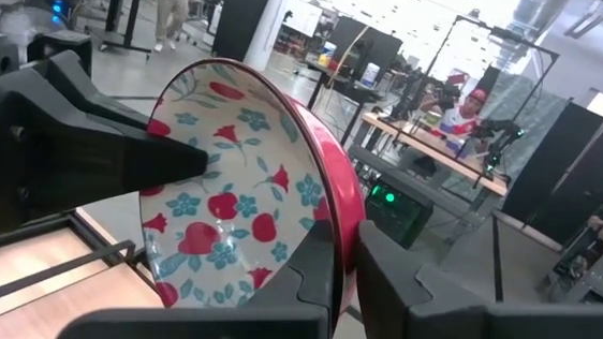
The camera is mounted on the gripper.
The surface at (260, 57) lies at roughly 5.35 m from the camera.
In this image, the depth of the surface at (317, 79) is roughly 3.55 m.
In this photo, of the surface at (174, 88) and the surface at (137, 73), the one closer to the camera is the surface at (174, 88).
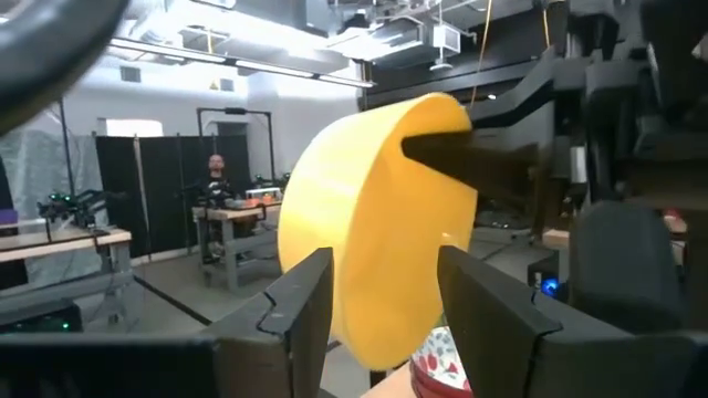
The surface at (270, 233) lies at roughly 3.68 m from the camera.
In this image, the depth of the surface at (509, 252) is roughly 4.08 m.
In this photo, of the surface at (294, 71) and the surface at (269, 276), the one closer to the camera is the surface at (269, 276).
